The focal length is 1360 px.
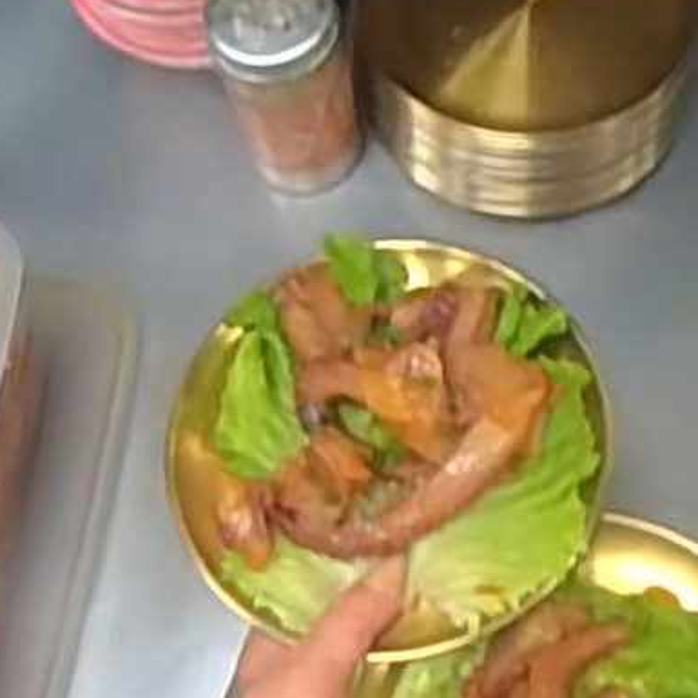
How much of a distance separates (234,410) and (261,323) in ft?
0.12

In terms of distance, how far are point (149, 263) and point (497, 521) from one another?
0.27m

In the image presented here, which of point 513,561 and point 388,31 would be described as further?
point 388,31

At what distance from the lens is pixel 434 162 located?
0.71 m

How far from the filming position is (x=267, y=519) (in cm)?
50.4

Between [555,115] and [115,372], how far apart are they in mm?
252

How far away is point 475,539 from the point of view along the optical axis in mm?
493

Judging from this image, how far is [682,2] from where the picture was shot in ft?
2.10

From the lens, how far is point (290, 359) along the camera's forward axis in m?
0.54

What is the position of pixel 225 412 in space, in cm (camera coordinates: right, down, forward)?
(-4.7, 2.5, 52.9)

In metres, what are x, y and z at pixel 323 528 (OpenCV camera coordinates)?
(-0.009, 0.066, 0.500)

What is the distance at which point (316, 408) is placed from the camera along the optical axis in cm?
52.2

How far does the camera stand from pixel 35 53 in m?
0.76

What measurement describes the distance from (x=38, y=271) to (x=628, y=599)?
0.35 m

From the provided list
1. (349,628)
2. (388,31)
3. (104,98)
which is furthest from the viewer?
(104,98)

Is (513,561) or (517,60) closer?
(513,561)

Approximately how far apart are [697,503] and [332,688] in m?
0.26

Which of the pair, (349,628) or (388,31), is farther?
(388,31)

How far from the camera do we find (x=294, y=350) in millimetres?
537

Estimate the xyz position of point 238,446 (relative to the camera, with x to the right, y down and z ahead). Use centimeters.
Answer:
(-4.2, 3.8, 52.6)

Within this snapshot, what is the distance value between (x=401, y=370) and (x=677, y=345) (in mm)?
236

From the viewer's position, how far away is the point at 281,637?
488mm

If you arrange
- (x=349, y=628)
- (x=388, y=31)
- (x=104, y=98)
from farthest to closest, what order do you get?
1. (x=104, y=98)
2. (x=388, y=31)
3. (x=349, y=628)
